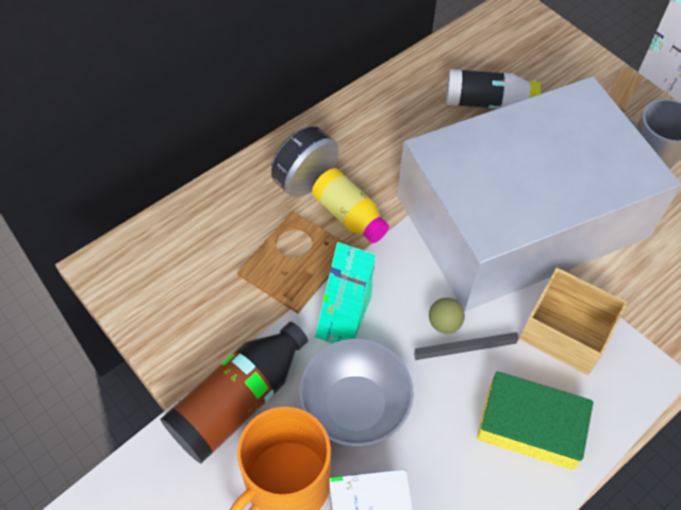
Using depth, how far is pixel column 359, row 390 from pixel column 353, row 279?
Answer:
about 11.7 cm
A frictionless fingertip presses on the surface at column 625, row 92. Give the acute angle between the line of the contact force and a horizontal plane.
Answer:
about 90 degrees
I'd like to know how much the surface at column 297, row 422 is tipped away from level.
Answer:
about 90 degrees
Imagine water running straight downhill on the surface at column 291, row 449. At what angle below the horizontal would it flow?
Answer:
about 0 degrees
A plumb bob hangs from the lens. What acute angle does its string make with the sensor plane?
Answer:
about 58 degrees
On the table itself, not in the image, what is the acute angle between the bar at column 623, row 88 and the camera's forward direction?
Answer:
about 28 degrees
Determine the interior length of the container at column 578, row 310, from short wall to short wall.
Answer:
about 7.7 cm
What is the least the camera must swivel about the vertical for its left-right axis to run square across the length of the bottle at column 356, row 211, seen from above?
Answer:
about 42 degrees
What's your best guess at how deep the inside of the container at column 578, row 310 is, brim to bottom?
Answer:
about 4.9 cm
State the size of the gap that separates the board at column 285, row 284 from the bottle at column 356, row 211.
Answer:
about 1.5 cm
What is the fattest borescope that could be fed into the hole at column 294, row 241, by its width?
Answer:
about 4.4 cm
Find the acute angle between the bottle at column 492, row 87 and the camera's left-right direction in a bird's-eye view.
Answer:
about 5 degrees
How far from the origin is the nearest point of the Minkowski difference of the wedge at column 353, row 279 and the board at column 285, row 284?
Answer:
about 1.4 cm
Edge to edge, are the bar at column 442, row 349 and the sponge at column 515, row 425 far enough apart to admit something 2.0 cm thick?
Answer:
yep
